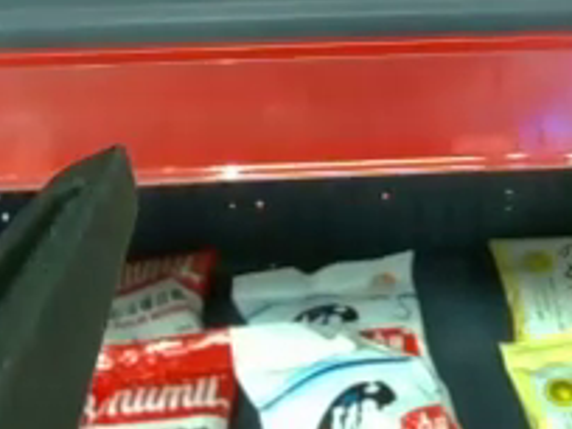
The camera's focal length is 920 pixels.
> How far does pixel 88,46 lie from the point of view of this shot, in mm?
~245 mm.
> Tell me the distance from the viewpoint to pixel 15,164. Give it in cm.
~25.0 cm.
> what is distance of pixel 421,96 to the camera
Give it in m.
~0.235 m.
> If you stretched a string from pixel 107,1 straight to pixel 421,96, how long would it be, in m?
~0.086 m.
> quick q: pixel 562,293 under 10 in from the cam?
Nope.
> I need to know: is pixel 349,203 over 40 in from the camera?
Nope.
